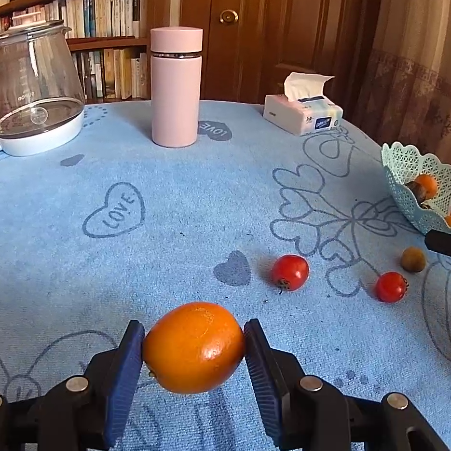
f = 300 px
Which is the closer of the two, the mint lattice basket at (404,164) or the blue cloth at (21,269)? The closer one is the blue cloth.
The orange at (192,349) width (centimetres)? 4 cm
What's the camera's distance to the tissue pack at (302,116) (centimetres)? 42 cm, roughly.
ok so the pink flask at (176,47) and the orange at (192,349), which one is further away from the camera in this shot The pink flask is further.
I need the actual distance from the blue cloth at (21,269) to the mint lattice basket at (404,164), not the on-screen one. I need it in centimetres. Roughly 51 cm.
